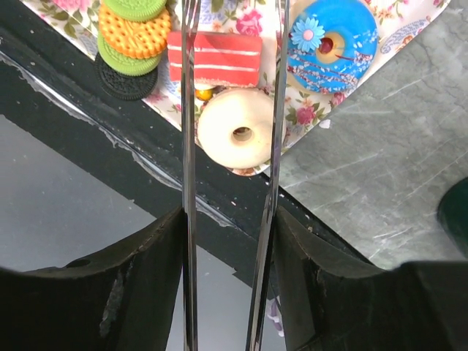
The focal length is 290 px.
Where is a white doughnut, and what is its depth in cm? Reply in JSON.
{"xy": [239, 107], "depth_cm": 20.9}
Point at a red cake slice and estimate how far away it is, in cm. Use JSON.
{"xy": [227, 58], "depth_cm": 20.1}
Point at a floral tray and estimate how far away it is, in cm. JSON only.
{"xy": [400, 18], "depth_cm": 20.6}
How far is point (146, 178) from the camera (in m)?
0.288
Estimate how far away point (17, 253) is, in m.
0.356
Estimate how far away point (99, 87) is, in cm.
24.9
